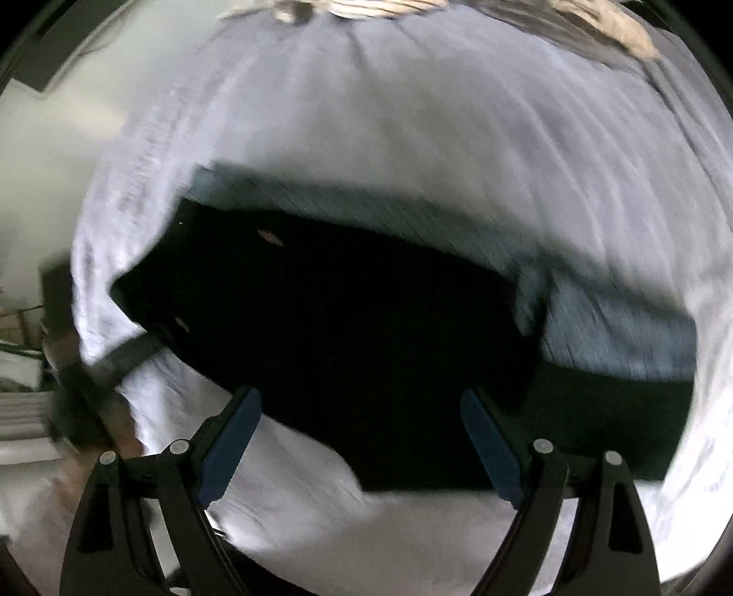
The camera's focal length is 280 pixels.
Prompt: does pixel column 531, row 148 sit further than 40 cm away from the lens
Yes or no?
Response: No.

